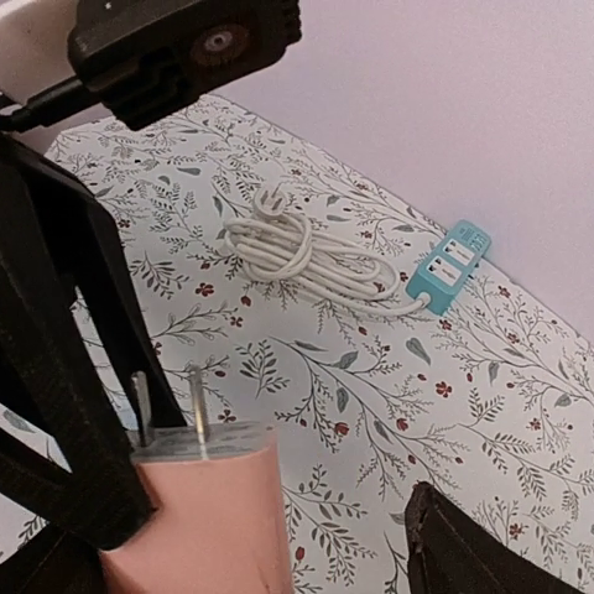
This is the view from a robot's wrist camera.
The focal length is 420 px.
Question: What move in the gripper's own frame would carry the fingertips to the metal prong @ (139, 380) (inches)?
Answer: Left 1.1 inches, then up 1.1 inches, then forward 0.6 inches

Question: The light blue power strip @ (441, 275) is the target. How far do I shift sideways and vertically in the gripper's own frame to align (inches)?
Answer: Right 7.7 inches, then down 2.5 inches

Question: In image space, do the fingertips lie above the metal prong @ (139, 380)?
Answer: No

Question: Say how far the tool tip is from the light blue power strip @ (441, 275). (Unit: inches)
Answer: Roughly 14.7 inches

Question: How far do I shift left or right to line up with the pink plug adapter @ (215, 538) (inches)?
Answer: Left 0.3 inches

